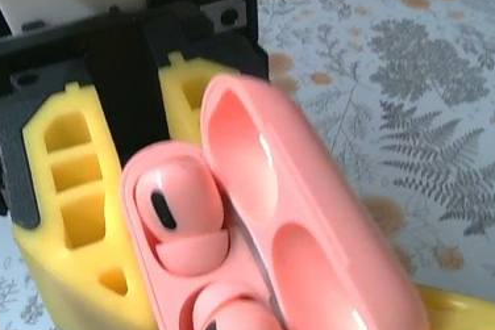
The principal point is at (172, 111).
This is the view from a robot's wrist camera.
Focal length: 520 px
Q1. in camera coordinates (x right, y up, z backward), what is the position of the tiny coral-pink earbud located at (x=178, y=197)? use cm.
A1. (0.1, -1.5, -8.9)

